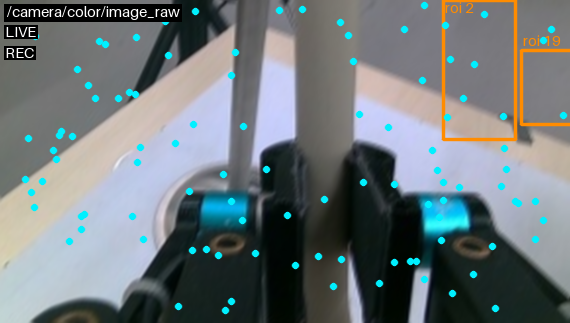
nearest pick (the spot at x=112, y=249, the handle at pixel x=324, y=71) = the handle at pixel x=324, y=71
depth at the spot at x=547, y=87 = 188 centimetres
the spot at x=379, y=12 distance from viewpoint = 215 centimetres
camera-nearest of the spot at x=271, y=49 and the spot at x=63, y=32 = the spot at x=271, y=49
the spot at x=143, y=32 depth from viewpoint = 171 centimetres
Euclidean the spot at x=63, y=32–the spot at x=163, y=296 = 185 centimetres
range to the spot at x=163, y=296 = 7 centimetres
